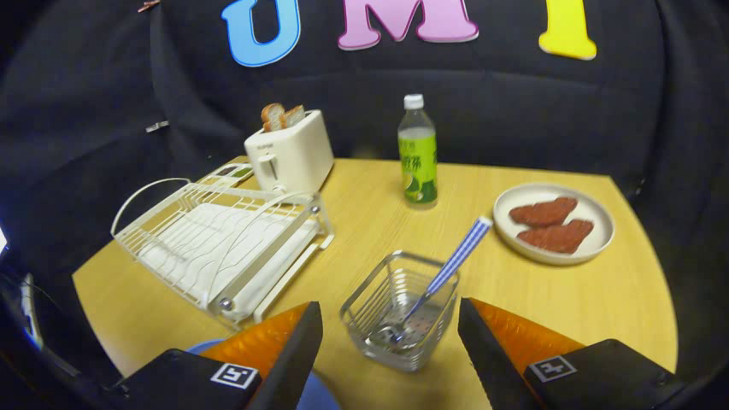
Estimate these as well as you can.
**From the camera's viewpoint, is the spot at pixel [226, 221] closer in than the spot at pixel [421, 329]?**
nope

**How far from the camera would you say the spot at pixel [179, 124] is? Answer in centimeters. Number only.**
93.2

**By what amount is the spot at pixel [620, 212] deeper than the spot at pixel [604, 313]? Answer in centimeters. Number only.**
13.6

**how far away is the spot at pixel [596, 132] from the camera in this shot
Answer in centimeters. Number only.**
50.7

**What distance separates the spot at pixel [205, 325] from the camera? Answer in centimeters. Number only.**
30.7

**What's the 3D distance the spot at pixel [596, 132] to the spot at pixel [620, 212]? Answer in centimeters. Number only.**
31.0

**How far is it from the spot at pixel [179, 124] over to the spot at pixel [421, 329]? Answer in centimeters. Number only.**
119.3

